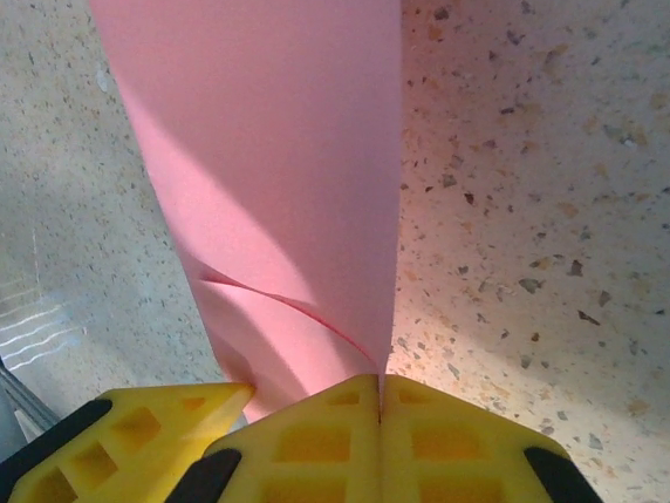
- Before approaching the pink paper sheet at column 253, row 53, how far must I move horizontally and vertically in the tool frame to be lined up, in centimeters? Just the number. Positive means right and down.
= [-3.2, -6.1]
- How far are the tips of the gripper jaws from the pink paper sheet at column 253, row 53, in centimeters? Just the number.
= 8.8
